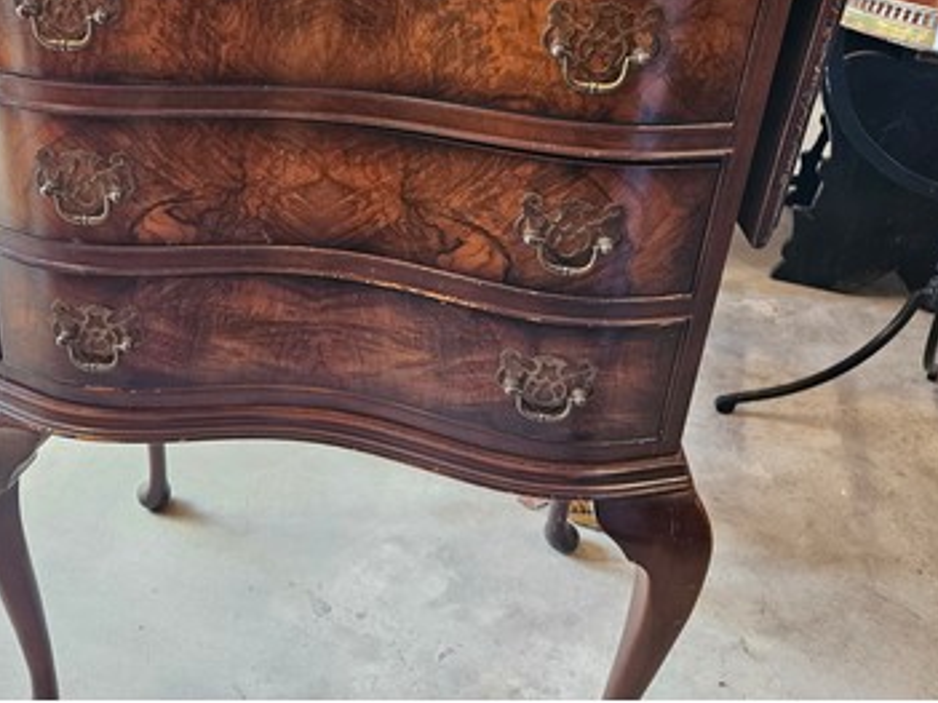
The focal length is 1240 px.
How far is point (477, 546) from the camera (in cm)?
131.1
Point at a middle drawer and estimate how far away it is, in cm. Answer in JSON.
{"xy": [346, 196], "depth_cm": 80.8}
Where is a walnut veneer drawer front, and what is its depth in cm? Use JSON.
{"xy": [356, 14], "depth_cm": 74.6}
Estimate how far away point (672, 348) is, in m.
0.799
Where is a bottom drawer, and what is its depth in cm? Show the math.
Pixel: (332, 354)
Endpoints: (1, 322), (664, 391)
Apparent size = sqrt((664 - 1)^2 + (391 - 322)^2) = 667 px
Real size: about 46.0 cm
Depth = focal length * real size / apparent size = 1240 * 46.0 / 667 = 85.5 cm
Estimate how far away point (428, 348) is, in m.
0.839
